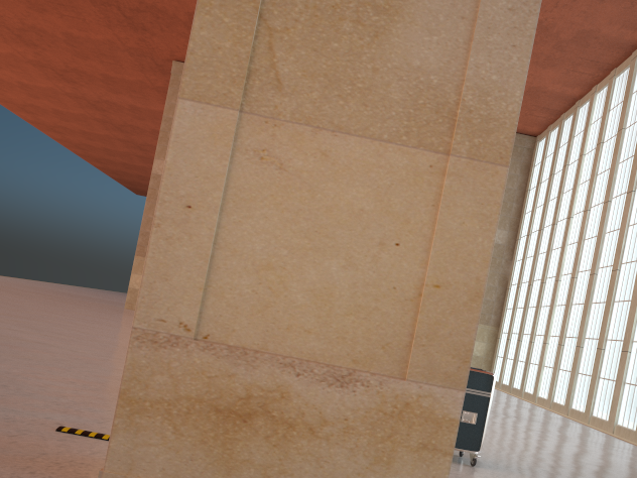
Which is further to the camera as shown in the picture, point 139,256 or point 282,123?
point 139,256

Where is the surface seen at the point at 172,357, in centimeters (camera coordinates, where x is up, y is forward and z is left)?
(-105, 794, 129)

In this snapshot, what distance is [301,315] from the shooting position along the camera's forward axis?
314 inches

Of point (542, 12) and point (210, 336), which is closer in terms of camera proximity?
point (210, 336)

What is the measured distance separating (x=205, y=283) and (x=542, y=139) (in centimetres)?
5574

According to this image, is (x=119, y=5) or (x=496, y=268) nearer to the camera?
(x=119, y=5)

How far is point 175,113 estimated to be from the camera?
8.14m

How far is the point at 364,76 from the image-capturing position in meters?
8.18

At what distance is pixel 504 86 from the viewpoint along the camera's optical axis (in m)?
8.13

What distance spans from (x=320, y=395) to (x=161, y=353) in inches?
57.0

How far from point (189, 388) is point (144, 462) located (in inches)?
29.9

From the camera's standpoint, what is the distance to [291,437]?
309 inches

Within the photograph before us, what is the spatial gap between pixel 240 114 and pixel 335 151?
90cm

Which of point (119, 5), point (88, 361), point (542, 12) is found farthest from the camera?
point (119, 5)

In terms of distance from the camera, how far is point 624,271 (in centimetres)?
3741

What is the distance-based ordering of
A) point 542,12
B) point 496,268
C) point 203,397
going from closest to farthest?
1. point 203,397
2. point 542,12
3. point 496,268

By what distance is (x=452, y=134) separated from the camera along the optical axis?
812 cm

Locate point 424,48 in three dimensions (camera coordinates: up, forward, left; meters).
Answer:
(1.71, 8.20, -0.97)

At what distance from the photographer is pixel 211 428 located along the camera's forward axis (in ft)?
25.8

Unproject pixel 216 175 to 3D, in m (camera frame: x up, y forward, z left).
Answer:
(0.55, 8.08, 0.90)

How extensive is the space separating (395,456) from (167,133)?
5693 centimetres

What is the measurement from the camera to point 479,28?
8.18 meters

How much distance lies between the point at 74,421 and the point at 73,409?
0.93m
